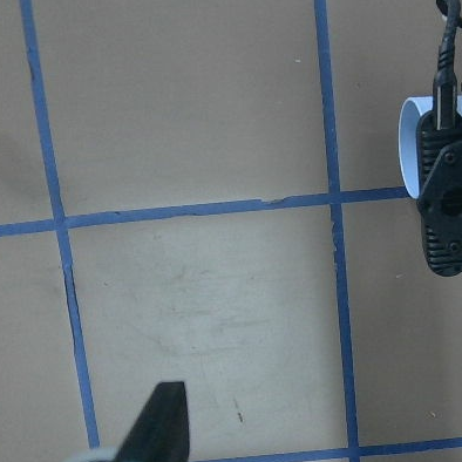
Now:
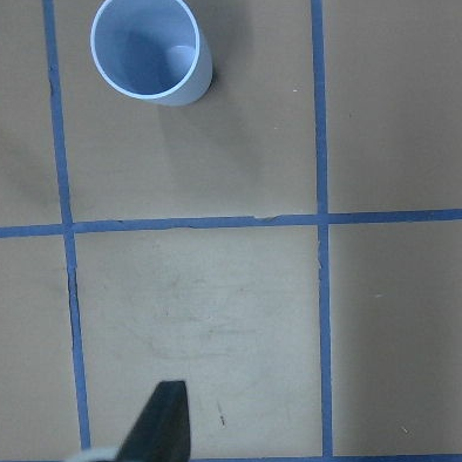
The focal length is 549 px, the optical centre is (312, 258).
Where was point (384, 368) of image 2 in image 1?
[407, 352]
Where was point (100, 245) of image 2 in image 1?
[97, 240]
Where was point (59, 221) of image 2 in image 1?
[50, 216]
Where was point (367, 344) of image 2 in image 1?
[389, 327]
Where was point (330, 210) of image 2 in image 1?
[342, 188]
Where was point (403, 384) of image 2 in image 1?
[429, 367]
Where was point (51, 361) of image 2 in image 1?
[52, 367]
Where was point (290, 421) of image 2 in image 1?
[311, 413]
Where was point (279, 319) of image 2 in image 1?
[294, 307]
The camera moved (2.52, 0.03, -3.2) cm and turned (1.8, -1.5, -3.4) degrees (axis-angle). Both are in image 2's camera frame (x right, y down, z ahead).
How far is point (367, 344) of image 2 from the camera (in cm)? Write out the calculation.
Match in image 1: (389, 327)
Lens distortion: small
With the camera's turn undone = (389, 327) rotated by (-1.8, 1.5, 3.4) degrees = (399, 350)
Shift in x = 399 - 367 = 32 px
Pixels from centre = 399 - 312 = 87 px
Depth = (focal length * move right - pixels from centre * move ahead) / shift = (549 * 2.52 - 87 * (-3.2)) / 32 = (1383.48 - (-278.4)) / 32 = 1661.88 / 32 = 51.9 cm
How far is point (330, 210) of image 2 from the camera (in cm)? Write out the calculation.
Match in image 1: (342, 188)
Lens distortion: small
With the camera's turn undone = (342, 188) rotated by (-1.8, 1.5, 3.4) degrees = (360, 208)
Shift in x = 360 - 330 = 30 px
Pixels from centre = 360 - 312 = 48 px
Depth = (focal length * move right - pixels from centre * move ahead) / shift = (549 * 2.52 - 48 * (-3.2)) / 30 = (1383.48 - (-153.6)) / 30 = 1537.08 / 30 = 51.2 cm
